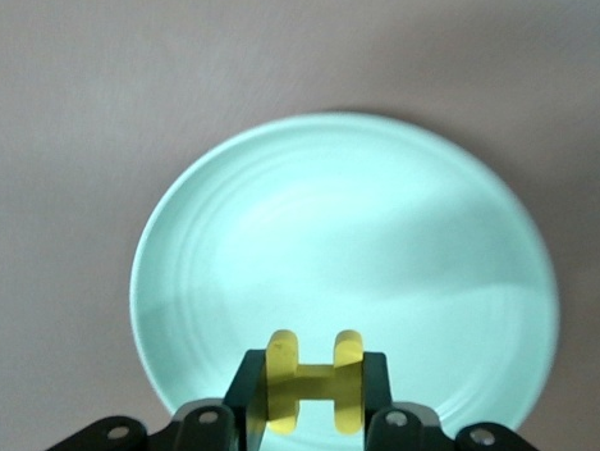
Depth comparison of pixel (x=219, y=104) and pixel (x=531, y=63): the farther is pixel (x=219, y=104).
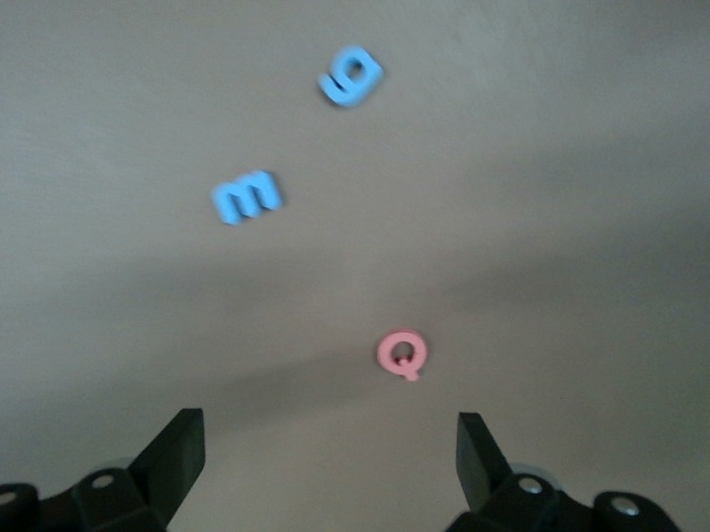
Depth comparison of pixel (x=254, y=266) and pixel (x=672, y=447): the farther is pixel (x=672, y=447).
